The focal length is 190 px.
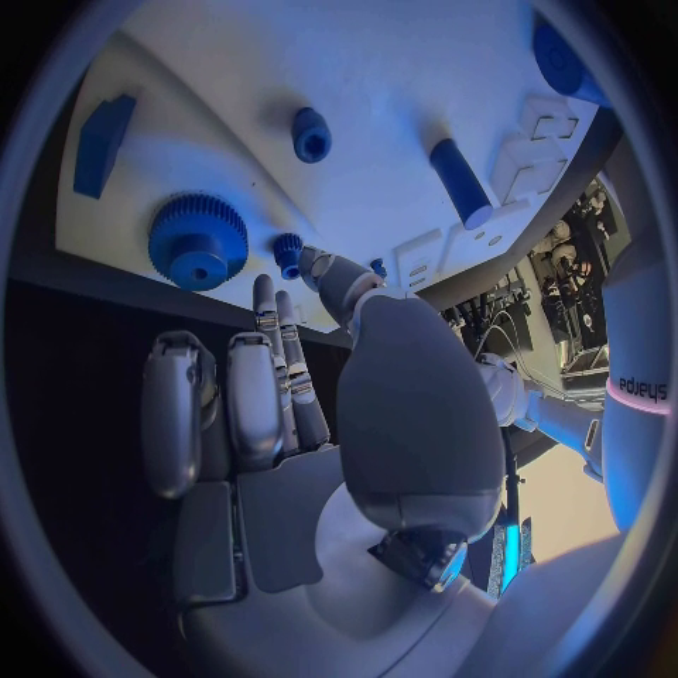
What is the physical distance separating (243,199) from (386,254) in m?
0.145

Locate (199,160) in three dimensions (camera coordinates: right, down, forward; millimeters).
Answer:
(-60, -64, 58)

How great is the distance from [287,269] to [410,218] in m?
0.104

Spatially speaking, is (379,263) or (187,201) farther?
(379,263)

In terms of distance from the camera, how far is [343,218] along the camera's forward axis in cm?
11.5

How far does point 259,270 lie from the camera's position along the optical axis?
0.149m

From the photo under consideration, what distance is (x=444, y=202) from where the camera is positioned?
0.422ft

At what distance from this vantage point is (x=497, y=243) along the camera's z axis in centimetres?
20.5

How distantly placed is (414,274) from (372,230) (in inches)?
4.68

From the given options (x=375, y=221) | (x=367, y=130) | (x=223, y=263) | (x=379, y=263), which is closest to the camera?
(x=367, y=130)

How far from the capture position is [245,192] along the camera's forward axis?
0.276ft

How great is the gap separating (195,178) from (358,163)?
79 millimetres

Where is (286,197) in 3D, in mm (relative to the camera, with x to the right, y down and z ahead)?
(-28, -65, 97)

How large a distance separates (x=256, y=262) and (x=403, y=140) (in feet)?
0.393

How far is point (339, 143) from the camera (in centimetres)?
6.6

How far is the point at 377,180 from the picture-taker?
0.297 feet

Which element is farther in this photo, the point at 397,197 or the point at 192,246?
the point at 397,197

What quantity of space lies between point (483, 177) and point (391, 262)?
11.9 cm

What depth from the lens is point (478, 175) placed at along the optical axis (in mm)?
104

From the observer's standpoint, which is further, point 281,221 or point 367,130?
point 281,221

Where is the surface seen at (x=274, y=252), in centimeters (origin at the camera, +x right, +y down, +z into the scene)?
(-4.3, -5.0, 12.8)

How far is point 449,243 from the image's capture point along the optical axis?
184 millimetres

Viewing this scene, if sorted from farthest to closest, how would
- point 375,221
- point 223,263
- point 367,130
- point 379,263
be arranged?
point 379,263 > point 375,221 > point 223,263 > point 367,130
